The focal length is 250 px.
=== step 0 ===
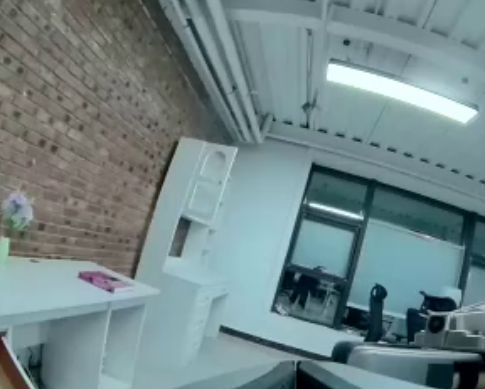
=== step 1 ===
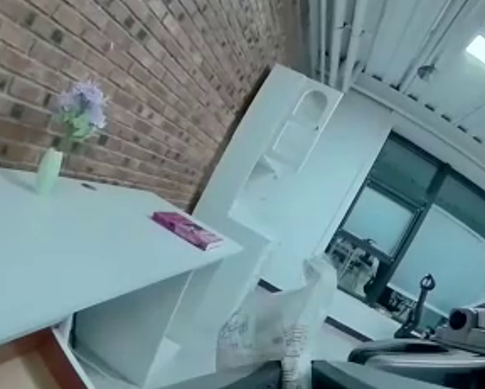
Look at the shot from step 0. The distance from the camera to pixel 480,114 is 196 cm.
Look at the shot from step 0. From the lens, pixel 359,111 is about 296 cm away.
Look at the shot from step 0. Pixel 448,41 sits 152 cm from the camera.
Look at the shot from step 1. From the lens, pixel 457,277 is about 280 cm away.
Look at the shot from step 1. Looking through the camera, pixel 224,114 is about 193 cm away.
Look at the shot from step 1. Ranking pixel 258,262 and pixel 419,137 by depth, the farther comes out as pixel 419,137.
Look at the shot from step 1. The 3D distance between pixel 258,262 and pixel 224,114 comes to 115 cm.
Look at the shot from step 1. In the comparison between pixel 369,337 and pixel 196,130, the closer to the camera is pixel 196,130.
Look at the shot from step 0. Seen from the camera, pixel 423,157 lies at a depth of 320 cm.
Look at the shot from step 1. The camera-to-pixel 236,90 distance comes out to 190 cm.
